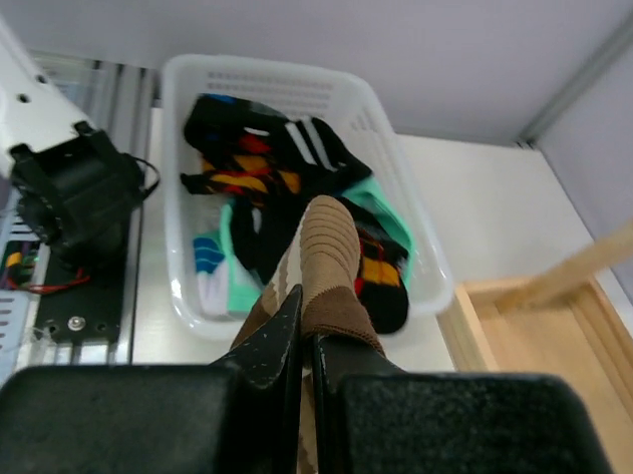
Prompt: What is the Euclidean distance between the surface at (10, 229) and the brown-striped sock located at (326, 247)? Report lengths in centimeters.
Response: Around 40.5 cm

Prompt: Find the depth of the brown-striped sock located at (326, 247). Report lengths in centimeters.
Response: Around 14.4 cm

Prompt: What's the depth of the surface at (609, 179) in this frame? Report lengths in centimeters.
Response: Around 66.6 cm

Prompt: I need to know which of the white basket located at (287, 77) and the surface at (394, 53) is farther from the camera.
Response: The surface at (394, 53)

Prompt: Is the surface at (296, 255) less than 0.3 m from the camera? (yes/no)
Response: Yes

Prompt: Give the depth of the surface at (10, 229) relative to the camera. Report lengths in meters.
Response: Around 0.397 m

